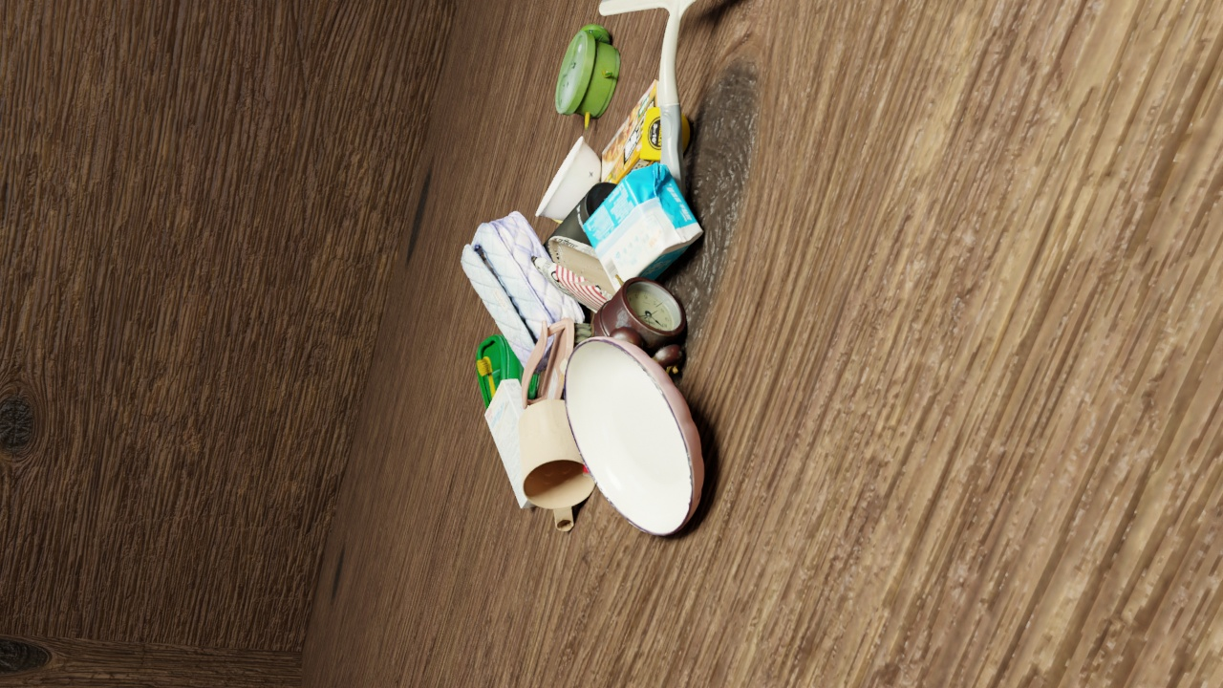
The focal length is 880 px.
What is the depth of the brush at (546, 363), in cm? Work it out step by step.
Edges: (569, 319), (527, 405)
True size parallel to the image plane ≈ 11.7 cm
Size in pixels = √((569 - 527)² + (405 - 319)²) = 96 px
Depth = focal length × true size / size in pixels = 880 × 11.7 / 96 = 107.2 cm
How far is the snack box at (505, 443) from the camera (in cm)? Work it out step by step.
Edges: (510, 379), (521, 508)
True size parallel to the image plane ≈ 17.5 cm
Size in pixels = √((521 - 510)² + (508 - 379)²) = 129 px
Depth = focal length × true size / size in pixels = 880 × 17.5 / 129 = 119.4 cm
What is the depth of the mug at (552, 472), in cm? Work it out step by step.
Edges: (527, 405), (572, 526)
True size parallel to the image plane ≈ 15.4 cm
Size in pixels = √((572 - 527)² + (526 - 405)²) = 129 px
Depth = focal length × true size / size in pixels = 880 × 15.4 / 129 = 105.1 cm
